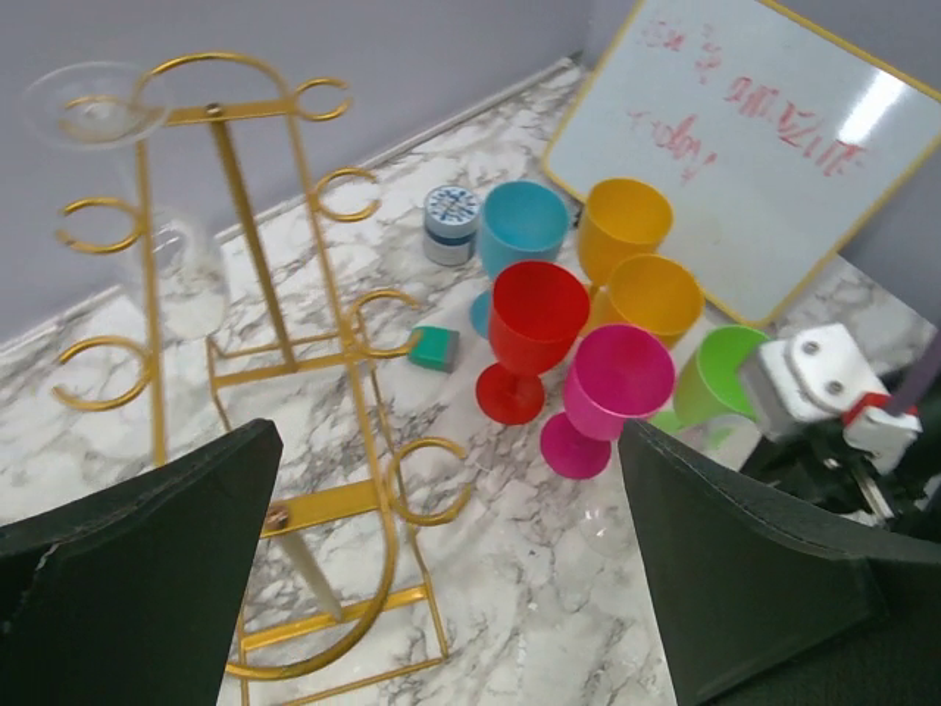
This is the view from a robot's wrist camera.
(1) How wide should I open the fingers to get around the small teal block?
Solution: 0.042 m
(2) Range to the white board?
Solution: 0.620 m
(3) For the log: distance between the white board located at (772, 133) and the small teal block located at (435, 349)?
Solution: 0.434 m
